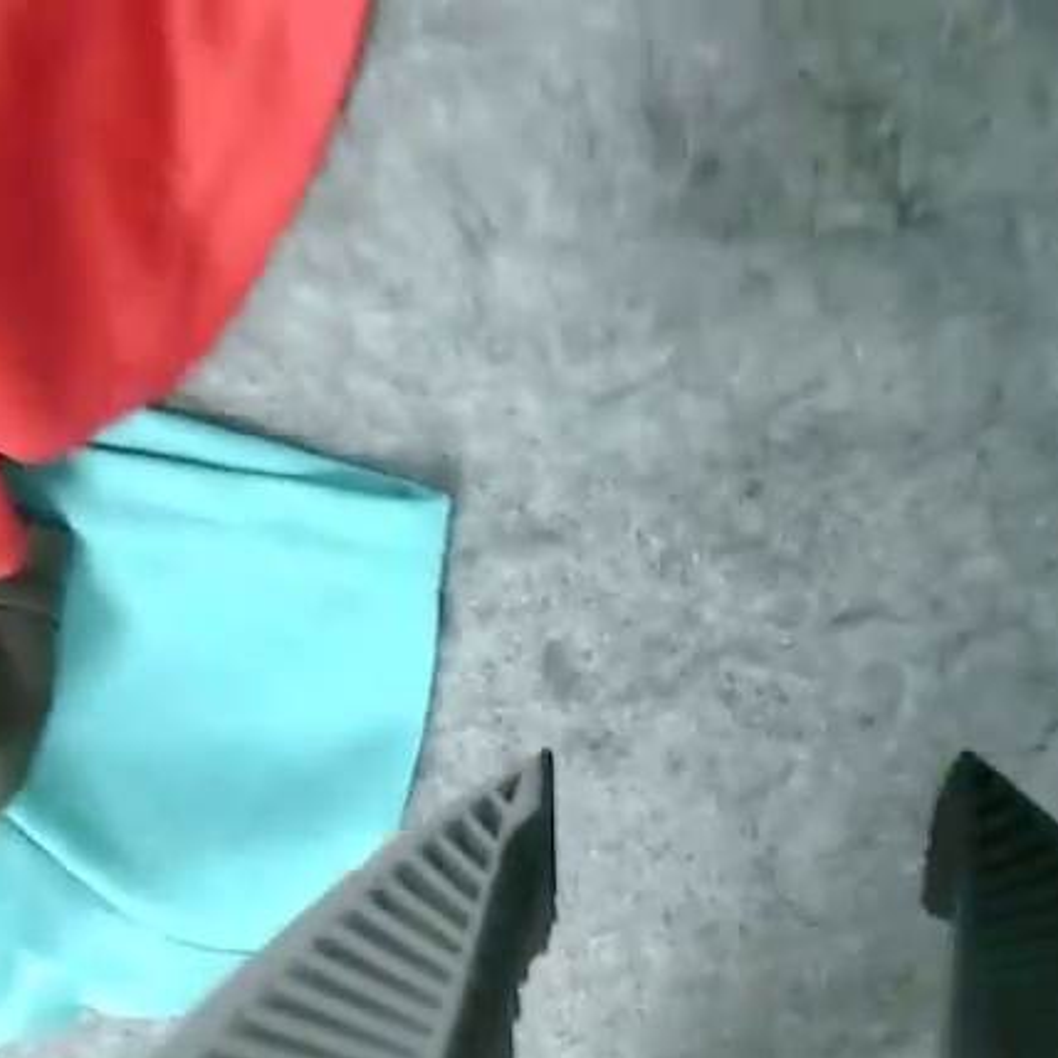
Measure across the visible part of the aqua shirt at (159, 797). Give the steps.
Actual size ≈ 11.8 cm
Endpoints: (86, 1010), (283, 443)
Size in pixels = √((283 − 86)² + (1010 − 443)²) = 600 px
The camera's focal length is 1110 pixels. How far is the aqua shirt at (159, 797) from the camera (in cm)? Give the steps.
Distance = focal length × actual size ÷ size in pixels = 1110 × 11.8 ÷ 600 = 21.8 cm
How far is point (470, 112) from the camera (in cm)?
19.1
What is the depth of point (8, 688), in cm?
19.0
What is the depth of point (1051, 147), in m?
0.20
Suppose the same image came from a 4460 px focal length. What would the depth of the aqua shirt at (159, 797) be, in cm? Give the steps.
Distance = focal length × actual size ÷ size in pixels = 4460 × 11.8 ÷ 600 = 87.7 cm
